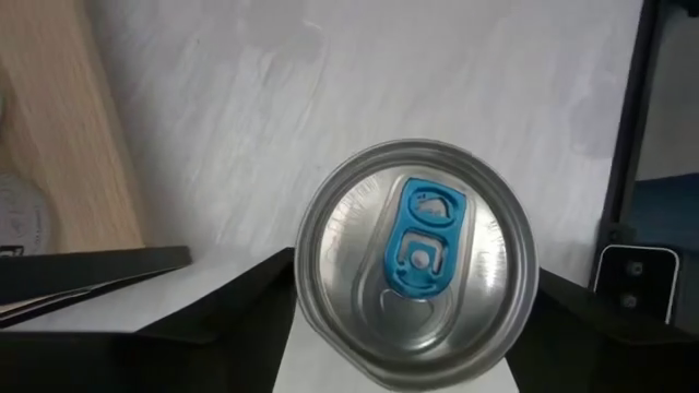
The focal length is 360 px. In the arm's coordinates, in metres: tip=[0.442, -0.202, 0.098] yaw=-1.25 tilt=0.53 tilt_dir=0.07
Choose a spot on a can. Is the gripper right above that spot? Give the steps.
Can: at (416, 269)
Spot straight below the gripper: (385, 261)
Gap right in the image ≈ -0.002 m
Gap up in the image ≈ -0.002 m
Image right, in the arm's axes = (cos(yaw), sin(yaw)) = (cos(-1.25), sin(-1.25)) = (0.315, -0.949)
Image up, in the arm's axes = (-sin(yaw), cos(yaw)) = (0.949, 0.315)
Move = gap right * image right + gap up * image up = -0.002 * (0.315, -0.949) + (-0.002) * (0.949, 0.315) = (-0.003, 0.001) m
Target = tip + move = (0.442, -0.202) + (-0.003, 0.001) = (0.439, -0.201) m
Distance to move = sqrt((-0.003)^2 + 0.001^2) = 0.003 m
Lined up (within 0.02 m)? 0.003 < 0.02, so yes
